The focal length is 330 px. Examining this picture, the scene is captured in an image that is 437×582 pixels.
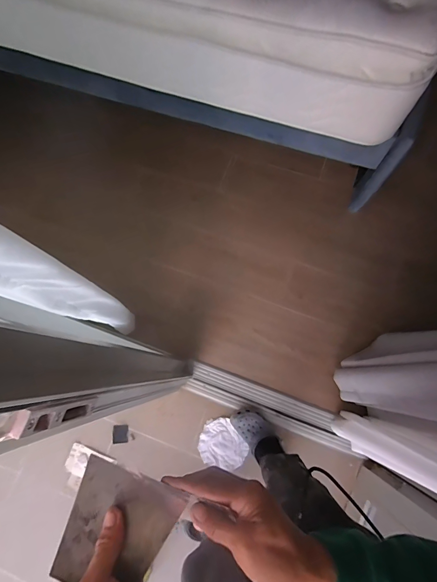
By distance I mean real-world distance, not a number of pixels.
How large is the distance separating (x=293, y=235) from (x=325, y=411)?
719 mm

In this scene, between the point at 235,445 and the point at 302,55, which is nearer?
the point at 302,55

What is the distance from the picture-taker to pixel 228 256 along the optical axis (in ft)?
4.63

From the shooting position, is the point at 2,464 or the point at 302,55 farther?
the point at 2,464

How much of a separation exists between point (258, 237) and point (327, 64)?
72.6 cm

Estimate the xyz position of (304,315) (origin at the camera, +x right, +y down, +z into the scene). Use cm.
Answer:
(33.9, 9.8, 130.3)

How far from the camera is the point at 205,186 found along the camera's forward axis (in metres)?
1.50

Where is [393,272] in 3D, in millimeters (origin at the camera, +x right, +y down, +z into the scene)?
(672, -72, 1266)

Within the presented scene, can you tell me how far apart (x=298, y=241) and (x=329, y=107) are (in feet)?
1.86

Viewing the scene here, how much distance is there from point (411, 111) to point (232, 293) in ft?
2.64

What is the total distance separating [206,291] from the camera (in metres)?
1.32

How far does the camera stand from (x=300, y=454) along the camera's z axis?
1.20 m

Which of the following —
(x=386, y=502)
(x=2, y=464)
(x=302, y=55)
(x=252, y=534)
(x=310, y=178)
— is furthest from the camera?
(x=310, y=178)

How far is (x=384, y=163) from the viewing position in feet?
3.44

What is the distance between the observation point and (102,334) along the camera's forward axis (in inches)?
40.70

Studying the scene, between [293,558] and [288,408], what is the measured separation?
99.1cm

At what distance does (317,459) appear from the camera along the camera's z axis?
1.20m

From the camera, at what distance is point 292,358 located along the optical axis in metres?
1.26

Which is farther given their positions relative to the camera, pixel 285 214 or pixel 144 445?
pixel 285 214

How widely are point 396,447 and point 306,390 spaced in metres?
0.50

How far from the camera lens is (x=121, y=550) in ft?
0.99

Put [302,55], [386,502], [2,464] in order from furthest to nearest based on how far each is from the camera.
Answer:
[2,464]
[386,502]
[302,55]

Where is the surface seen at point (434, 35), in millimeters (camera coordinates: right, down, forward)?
(447, -529, 683)
